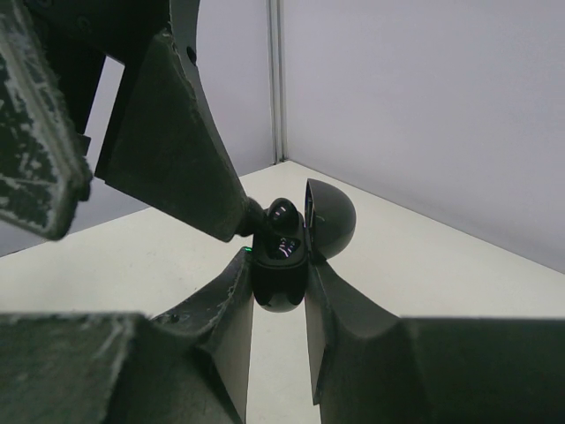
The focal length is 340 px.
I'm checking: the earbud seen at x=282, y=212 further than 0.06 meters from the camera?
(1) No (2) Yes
2
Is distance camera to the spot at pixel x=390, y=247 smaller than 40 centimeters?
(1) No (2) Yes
1
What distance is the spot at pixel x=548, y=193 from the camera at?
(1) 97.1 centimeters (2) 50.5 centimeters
2
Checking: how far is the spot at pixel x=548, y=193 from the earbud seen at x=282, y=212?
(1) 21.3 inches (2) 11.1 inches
1
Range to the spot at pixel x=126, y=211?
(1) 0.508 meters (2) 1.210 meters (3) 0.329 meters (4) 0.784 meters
4
